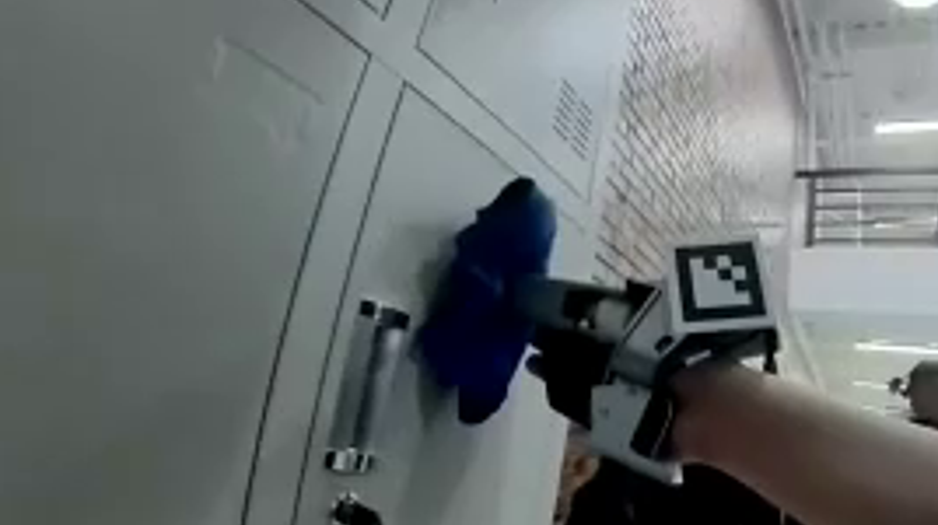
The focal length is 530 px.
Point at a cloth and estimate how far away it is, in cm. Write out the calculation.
Location: (481, 295)
Endpoints: (450, 393), (535, 186)
Size in pixels = sqrt((535 - 450)^2 + (393 - 186)^2) = 224 px
Actual size: about 16.0 cm
Depth = focal length * actual size / size in pixels = 530 * 16.0 / 224 = 37.9 cm
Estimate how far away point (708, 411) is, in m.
0.315
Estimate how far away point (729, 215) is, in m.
2.737
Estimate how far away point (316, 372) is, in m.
0.286
